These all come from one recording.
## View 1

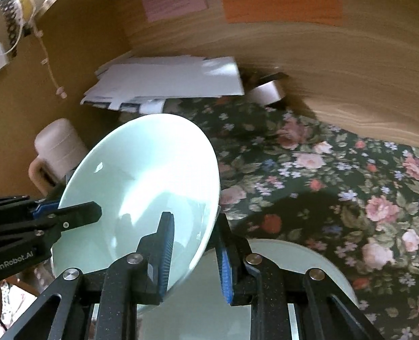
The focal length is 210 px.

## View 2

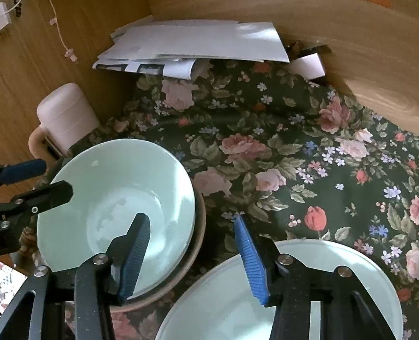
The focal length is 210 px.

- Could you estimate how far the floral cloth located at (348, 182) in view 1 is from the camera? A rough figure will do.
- 26 cm
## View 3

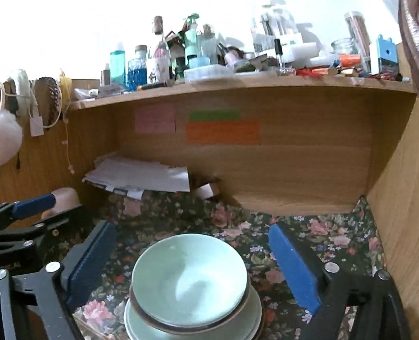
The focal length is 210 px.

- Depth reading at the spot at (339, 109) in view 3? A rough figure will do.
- 43 cm
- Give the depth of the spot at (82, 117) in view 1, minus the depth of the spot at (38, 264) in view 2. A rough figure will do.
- 15 cm
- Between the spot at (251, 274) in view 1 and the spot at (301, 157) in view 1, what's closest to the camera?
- the spot at (251, 274) in view 1
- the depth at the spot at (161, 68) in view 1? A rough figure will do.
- 32 cm
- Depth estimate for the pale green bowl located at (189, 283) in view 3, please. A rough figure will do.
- 27 cm
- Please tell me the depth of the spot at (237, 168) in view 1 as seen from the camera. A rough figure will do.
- 32 cm
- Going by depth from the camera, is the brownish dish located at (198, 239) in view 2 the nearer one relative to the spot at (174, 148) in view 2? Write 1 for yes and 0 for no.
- 1
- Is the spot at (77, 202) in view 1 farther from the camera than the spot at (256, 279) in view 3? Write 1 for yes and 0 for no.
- 0
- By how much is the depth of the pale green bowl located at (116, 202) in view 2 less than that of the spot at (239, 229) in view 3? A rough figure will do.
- 31 cm
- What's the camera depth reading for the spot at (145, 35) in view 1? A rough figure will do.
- 39 cm
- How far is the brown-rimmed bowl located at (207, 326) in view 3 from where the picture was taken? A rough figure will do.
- 18 cm
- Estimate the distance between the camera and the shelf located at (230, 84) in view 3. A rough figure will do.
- 30 cm
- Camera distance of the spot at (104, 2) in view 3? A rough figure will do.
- 54 cm
